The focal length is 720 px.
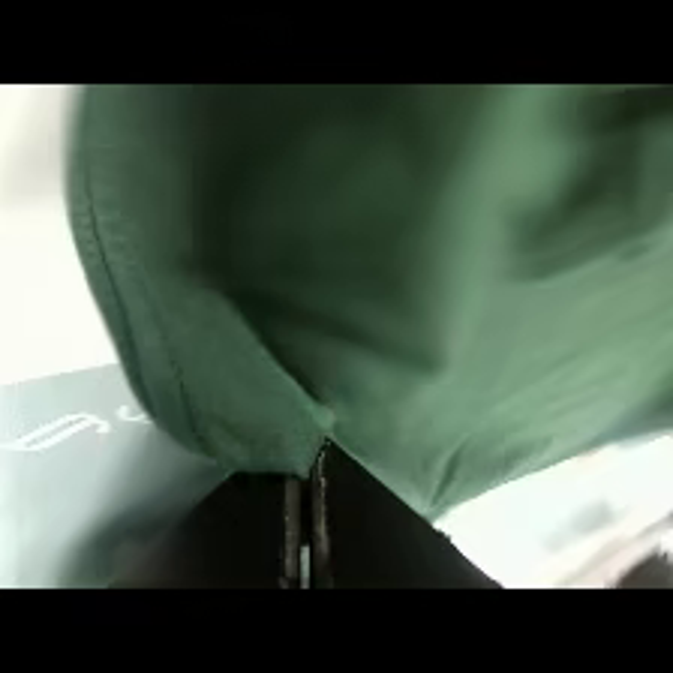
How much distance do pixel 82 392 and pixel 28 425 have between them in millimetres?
18

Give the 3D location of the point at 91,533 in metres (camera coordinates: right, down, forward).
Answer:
(-0.077, 0.064, 0.249)

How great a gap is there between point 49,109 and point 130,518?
0.148 meters

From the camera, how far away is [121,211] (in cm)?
19.0

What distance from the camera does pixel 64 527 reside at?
239mm

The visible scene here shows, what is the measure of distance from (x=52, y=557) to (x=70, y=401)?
64mm

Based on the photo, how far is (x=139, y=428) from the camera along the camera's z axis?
9.30 inches

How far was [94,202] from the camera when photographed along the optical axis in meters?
0.184

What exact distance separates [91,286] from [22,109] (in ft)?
0.167

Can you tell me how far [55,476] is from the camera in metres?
0.226

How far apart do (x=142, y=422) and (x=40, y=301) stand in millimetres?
60

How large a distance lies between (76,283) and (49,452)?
0.057 meters

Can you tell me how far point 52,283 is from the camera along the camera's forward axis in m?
0.190

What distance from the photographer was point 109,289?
7.88 inches

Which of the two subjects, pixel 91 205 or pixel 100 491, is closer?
pixel 91 205

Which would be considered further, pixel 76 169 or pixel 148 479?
pixel 148 479

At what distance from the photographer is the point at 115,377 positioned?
0.718 feet

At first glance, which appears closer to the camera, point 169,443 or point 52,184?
point 52,184

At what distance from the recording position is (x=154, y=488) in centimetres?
25.6

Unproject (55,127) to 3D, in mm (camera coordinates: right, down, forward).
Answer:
(-60, -52, 169)

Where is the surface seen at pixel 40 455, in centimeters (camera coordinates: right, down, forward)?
(-8.2, 3.2, 21.8)
